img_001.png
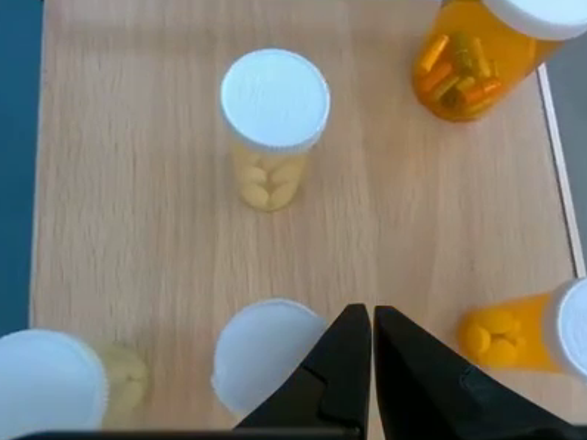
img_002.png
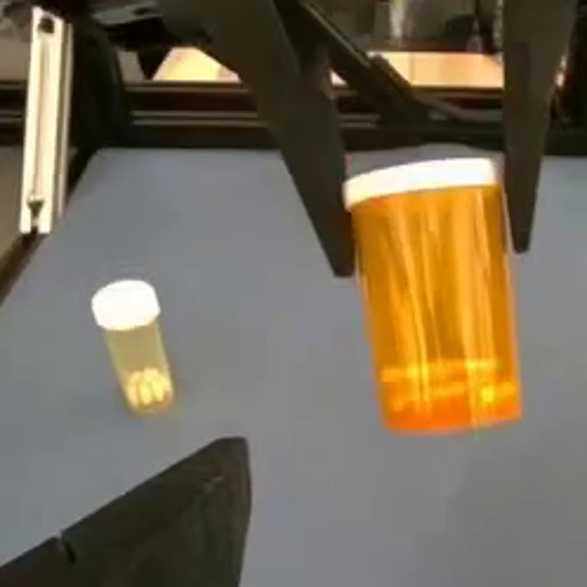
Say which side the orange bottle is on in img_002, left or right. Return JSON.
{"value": "right"}
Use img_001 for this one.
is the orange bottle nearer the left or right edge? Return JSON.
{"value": "right"}
